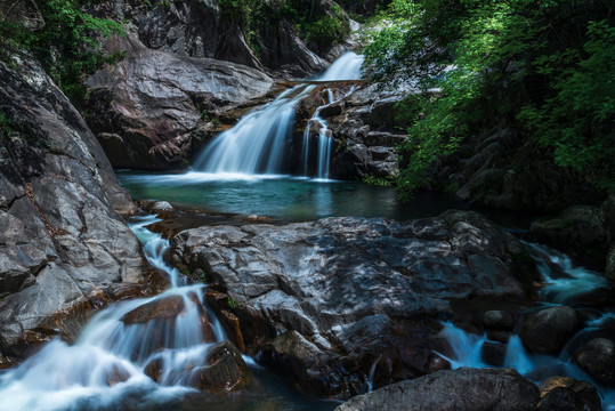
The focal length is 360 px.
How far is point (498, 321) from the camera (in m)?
4.119
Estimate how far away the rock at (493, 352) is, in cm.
394.9
